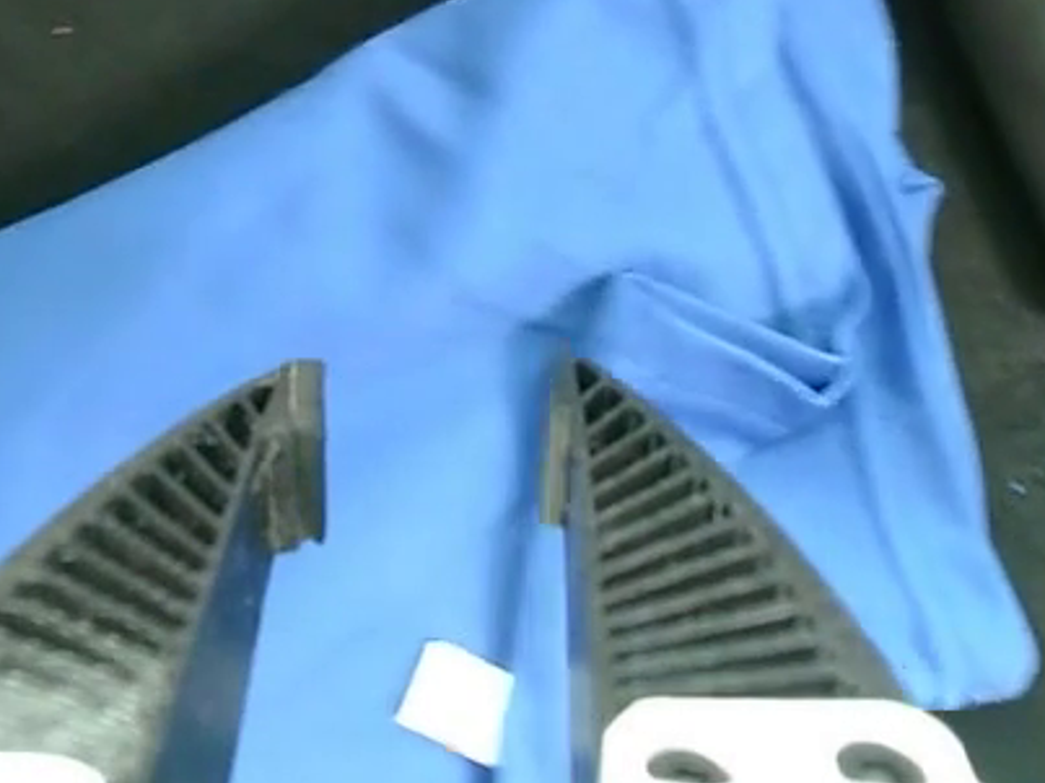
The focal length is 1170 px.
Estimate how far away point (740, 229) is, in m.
0.245
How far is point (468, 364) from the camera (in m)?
0.242
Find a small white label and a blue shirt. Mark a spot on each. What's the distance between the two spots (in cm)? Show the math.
Small white label: at (452, 693), depth ~ 23.0 cm
Blue shirt: at (398, 229), depth ~ 24.2 cm
Difference in the image plane ~ 9.2 cm
Depth difference = 24.2 - 23.0 = 1.2 cm
Distance = sqrt(difference in the image plane**2 + depth difference**2) = sqrt(9.2**2 + 1.2**2) = 9.3 cm
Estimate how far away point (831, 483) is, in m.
0.236
